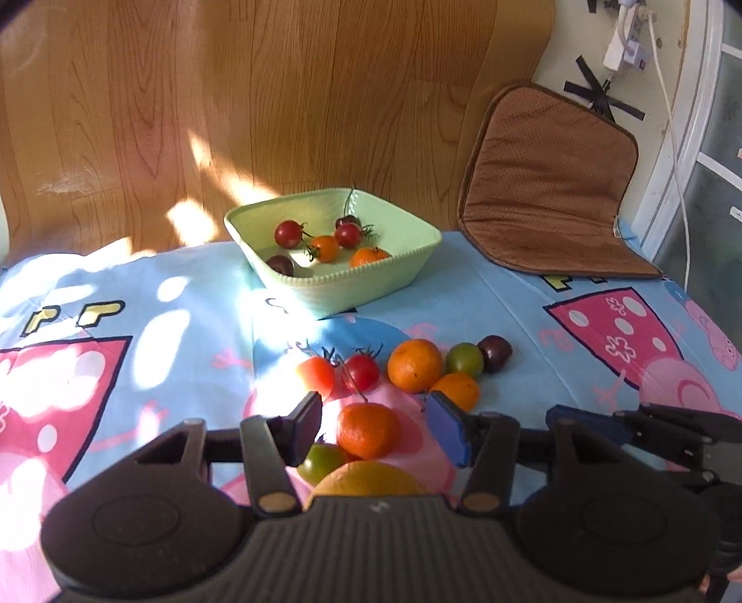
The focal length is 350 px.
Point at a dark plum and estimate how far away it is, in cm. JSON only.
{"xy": [494, 354], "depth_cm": 25.3}
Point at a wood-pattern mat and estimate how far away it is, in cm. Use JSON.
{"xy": [278, 93], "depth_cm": 30.9}
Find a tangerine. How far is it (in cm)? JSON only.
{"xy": [369, 428], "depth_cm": 17.9}
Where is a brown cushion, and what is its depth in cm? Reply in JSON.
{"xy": [547, 185], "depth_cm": 47.6}
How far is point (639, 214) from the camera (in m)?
0.59
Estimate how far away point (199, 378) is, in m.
0.22
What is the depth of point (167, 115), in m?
0.29
